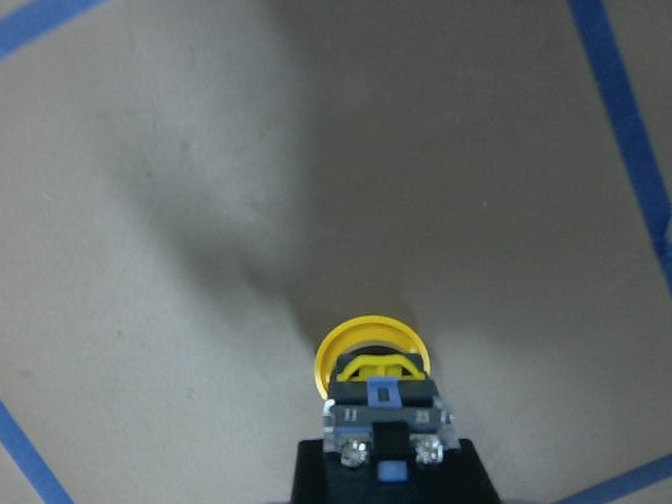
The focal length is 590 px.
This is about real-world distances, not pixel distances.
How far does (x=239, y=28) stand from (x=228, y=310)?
0.089 meters

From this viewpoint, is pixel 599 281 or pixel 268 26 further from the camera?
pixel 599 281

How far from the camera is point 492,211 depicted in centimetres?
19.1

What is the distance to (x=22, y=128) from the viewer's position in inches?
7.14

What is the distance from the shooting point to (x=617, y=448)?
0.216 metres

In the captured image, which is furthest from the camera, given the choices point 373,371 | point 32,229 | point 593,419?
point 593,419

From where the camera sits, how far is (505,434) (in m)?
0.213

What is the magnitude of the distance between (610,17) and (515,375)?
0.389 ft

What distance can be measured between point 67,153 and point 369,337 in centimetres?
11.1

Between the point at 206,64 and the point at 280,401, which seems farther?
the point at 280,401

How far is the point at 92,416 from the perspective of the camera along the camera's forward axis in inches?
8.19

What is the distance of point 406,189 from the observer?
0.189 m

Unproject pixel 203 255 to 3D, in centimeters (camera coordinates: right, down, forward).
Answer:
(-4.3, 0.1, 19.3)

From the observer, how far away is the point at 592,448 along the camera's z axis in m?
0.215

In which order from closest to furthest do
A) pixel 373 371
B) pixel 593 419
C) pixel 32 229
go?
pixel 373 371, pixel 32 229, pixel 593 419

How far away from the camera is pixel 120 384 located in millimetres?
205

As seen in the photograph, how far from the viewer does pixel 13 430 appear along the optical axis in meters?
0.209

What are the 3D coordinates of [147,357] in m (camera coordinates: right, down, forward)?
(-0.065, 0.036, 0.203)

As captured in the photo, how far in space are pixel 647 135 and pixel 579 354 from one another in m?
0.076

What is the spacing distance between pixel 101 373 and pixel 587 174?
0.174 meters

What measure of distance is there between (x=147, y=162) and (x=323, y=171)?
0.180 ft

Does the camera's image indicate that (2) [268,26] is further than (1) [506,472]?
No

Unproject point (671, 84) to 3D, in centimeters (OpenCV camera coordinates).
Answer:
(10.2, -5.1, 18.1)
